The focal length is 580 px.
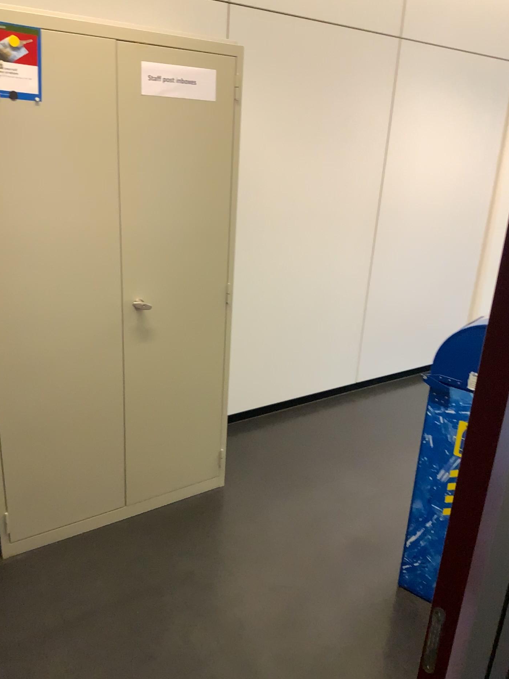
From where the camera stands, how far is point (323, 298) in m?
3.46

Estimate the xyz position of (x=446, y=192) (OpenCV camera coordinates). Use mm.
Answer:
(1255, -963, 3796)

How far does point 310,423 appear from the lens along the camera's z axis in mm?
3428

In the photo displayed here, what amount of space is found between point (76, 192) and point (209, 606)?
1.51 m

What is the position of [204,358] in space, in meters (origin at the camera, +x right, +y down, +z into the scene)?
(-0.21, 0.08, 2.47)

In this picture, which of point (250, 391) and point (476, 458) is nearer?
point (476, 458)

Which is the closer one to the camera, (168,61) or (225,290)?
(168,61)

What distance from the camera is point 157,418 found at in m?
2.43

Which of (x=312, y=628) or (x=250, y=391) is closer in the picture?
(x=312, y=628)

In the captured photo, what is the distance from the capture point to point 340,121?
10.2 ft

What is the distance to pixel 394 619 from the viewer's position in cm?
205

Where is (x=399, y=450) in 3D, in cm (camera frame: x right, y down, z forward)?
(80, 61, 321)

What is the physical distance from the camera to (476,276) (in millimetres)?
4241

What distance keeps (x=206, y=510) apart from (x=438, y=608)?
1.65m

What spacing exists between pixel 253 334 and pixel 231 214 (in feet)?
3.33

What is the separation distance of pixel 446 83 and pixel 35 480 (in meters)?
3.13

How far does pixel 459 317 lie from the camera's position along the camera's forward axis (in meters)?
4.31

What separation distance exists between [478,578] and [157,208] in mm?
1638

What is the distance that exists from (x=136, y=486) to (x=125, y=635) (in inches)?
26.4

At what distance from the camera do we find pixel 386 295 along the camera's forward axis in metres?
3.77

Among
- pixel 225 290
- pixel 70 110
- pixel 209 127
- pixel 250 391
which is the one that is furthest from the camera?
pixel 250 391

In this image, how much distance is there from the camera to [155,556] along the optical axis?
2.28 meters

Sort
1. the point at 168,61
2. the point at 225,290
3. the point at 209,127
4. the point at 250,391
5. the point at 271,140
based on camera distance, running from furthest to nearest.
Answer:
the point at 250,391, the point at 271,140, the point at 225,290, the point at 209,127, the point at 168,61
